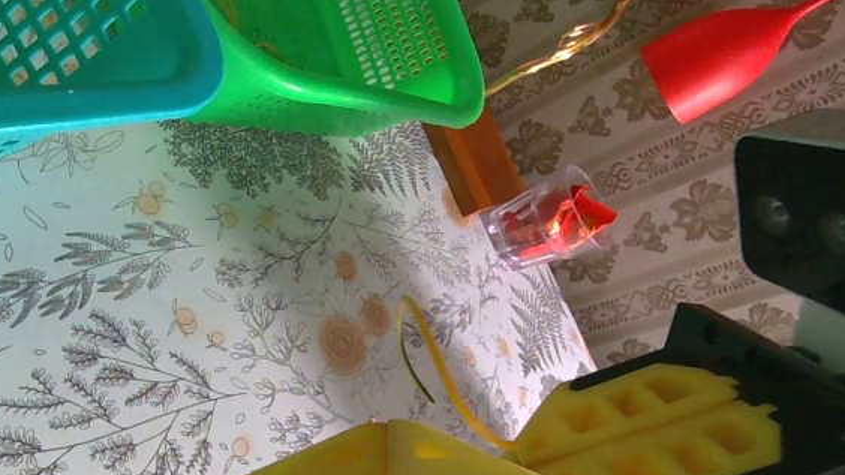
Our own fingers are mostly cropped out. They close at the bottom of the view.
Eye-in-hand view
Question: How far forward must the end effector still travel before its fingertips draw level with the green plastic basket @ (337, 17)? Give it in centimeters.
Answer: 43.8 centimeters ahead.

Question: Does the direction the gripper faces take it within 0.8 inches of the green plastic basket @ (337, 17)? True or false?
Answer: false

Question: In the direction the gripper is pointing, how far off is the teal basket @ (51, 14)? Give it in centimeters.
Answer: 18.6 centimeters along the approach axis.

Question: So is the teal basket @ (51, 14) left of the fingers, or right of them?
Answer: For the teal basket @ (51, 14), it's left.

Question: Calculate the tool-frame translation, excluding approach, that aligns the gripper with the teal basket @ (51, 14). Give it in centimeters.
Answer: Go 13.8 centimeters to the left and 5.1 centimeters up.

